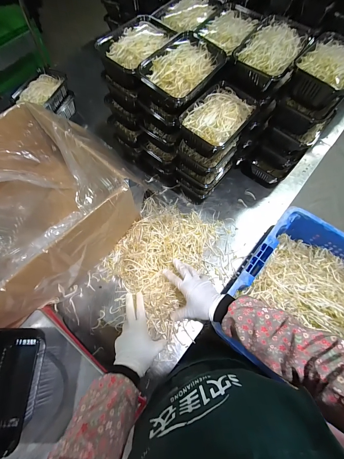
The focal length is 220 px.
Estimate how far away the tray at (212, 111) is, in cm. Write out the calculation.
Opposite edges: (187, 145), (242, 92)
Real size ≈ 17.6 cm
Size in the image = √((242 - 187)² + (145 - 92)²) = 76 px
Depth = focal length · real size / size in the image = 220 · 17.6 / 76 = 50.9 cm
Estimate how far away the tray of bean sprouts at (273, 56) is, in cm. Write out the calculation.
Opposite edges: (286, 18), (240, 86)
Real size ≈ 18.8 cm
Size in the image = √((286 - 240)² + (86 - 18)²) = 82 px
Depth = focal length · real size / size in the image = 220 · 18.8 / 82 = 50.4 cm
